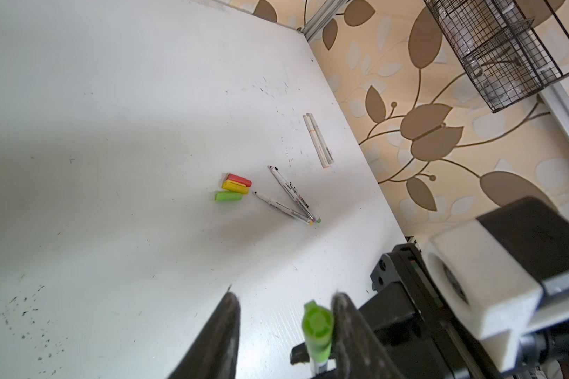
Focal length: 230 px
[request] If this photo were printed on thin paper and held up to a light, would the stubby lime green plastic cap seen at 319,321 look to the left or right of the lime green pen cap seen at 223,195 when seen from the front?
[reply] Right
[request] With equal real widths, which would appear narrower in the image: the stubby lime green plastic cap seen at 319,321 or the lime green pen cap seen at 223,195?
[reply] The lime green pen cap
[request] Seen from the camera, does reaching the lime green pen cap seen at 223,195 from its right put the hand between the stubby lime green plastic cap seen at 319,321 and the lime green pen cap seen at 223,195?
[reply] Yes
